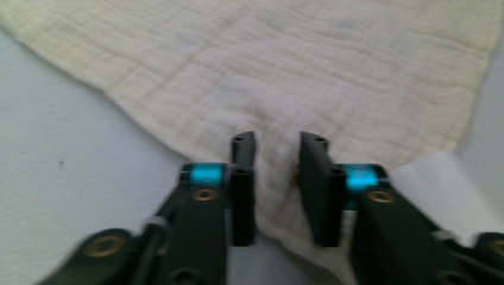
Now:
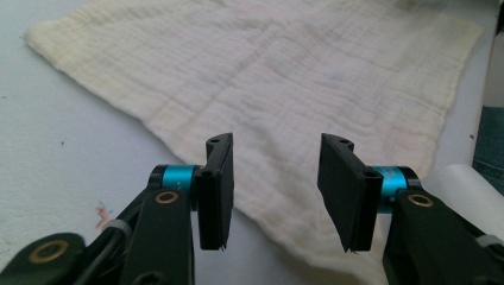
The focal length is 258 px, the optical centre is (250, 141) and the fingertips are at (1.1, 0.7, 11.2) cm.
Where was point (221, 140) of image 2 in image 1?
[245, 139]
